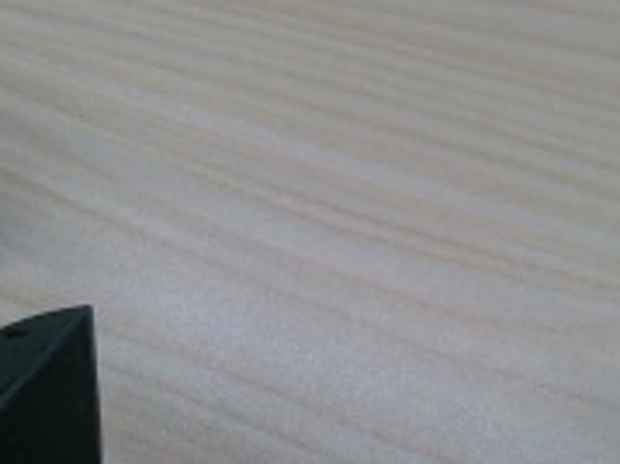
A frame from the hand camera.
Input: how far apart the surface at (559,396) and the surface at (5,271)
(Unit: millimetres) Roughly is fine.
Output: 104 millimeters
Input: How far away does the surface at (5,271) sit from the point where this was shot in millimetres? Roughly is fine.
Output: 144 millimeters
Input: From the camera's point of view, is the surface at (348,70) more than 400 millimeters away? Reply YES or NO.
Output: NO
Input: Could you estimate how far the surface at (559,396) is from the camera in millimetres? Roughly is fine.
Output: 124 millimeters
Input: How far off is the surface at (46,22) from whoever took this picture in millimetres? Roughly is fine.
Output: 191 millimeters
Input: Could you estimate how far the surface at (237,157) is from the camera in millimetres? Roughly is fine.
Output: 161 millimeters
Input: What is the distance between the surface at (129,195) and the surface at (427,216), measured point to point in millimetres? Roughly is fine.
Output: 60 millimeters
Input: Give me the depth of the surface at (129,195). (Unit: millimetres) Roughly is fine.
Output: 155 millimeters
